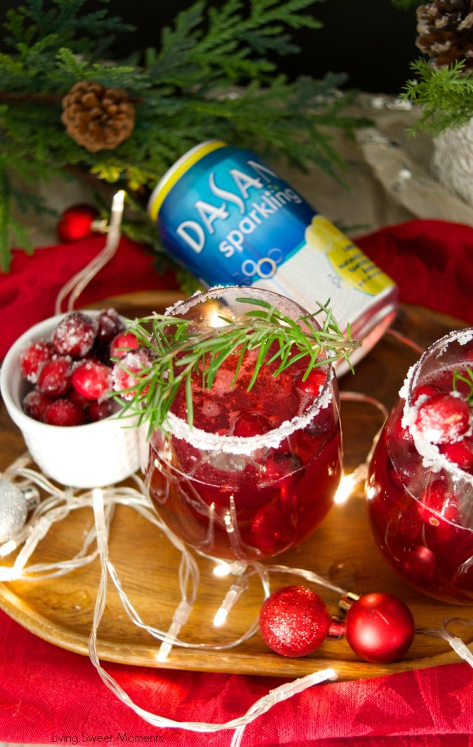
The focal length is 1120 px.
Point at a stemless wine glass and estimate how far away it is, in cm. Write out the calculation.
Pixel: (248, 448)
Edge pixels: (237, 558), (263, 291)
Span in the image = sqrt((263 - 237)^2 + (558 - 291)^2) = 268 px
Real span ≈ 10.7 cm
Distance from the camera = focal length * real span / span in the image = 1120 * 10.7 / 268 = 44.7 cm
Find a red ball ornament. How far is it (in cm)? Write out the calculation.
Pixel: (294, 621)
Edge pixels: (274, 592), (313, 650)
Span in the image = sqrt((313 - 274)^2 + (650 - 592)^2) = 70 px
Real span ≈ 2.9 cm
Distance from the camera = focal length * real span / span in the image = 1120 * 2.9 / 70 = 46.4 cm
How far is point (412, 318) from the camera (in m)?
0.601
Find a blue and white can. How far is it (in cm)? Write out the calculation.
Pixel: (267, 239)
Edge pixels: (164, 176), (392, 318)
Span in the image = sqrt((392 - 164)^2 + (318 - 176)^2) = 269 px
Real span ≈ 13.5 cm
Distance from the camera = focal length * real span / span in the image = 1120 * 13.5 / 269 = 56.2 cm
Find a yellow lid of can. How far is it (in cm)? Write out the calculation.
Pixel: (178, 173)
Edge pixels: (147, 209), (214, 140)
Span in the image = sqrt((214 - 147)^2 + (209 - 140)^2) = 96 px
Real span ≈ 4.9 cm
Distance from the camera = focal length * real span / span in the image = 1120 * 4.9 / 96 = 57.2 cm
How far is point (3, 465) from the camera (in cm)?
54.8
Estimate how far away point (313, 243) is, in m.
0.563
